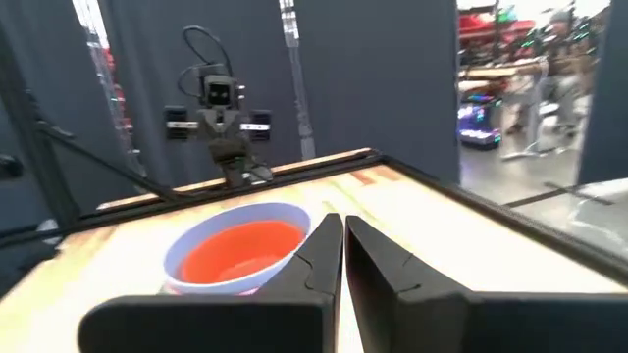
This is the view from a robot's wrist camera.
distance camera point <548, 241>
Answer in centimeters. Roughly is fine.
40 centimeters.

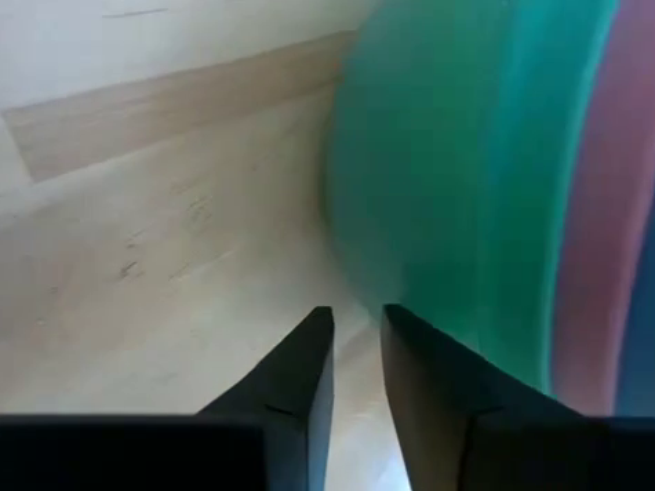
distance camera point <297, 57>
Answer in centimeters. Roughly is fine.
13 centimeters.

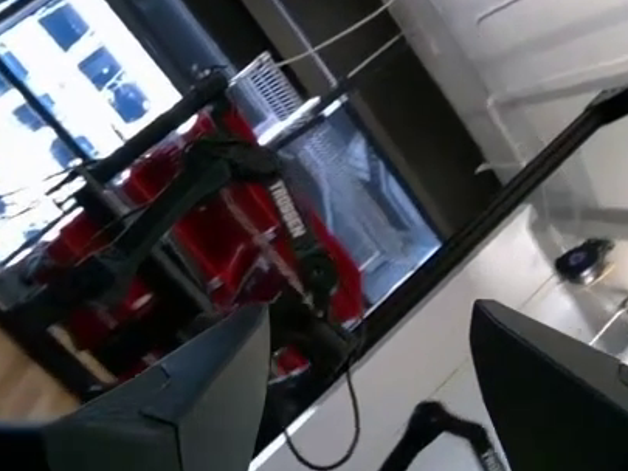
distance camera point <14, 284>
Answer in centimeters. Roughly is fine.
74 centimeters.

